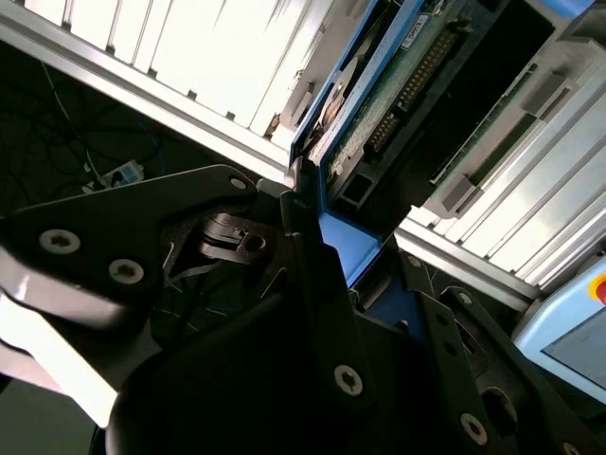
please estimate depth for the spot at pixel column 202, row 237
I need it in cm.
10.6 centimeters
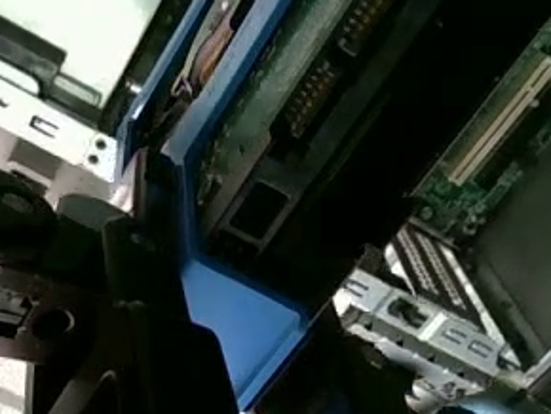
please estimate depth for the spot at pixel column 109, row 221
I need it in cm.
12.0 centimeters
